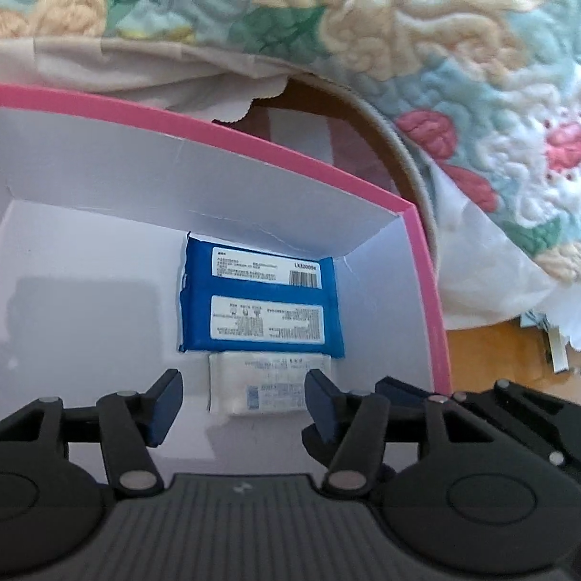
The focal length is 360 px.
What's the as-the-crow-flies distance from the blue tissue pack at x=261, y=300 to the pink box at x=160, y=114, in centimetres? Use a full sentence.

As the crow flies, the blue tissue pack at x=261, y=300 to the pink box at x=160, y=114 is 14.6cm.

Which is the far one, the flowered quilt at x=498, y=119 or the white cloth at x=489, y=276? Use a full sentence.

Of the flowered quilt at x=498, y=119 and the white cloth at x=489, y=276, the one sitting further away is the white cloth.

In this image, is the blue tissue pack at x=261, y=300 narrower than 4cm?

No

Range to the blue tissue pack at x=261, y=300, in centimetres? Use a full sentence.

Looking through the camera, the blue tissue pack at x=261, y=300 is about 25.9cm away.

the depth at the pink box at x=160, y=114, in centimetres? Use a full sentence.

Measured from the camera, the pink box at x=160, y=114 is 16.6cm away.

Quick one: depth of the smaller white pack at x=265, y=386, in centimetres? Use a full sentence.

From the viewpoint of this photo, the smaller white pack at x=265, y=386 is 23.1cm away.

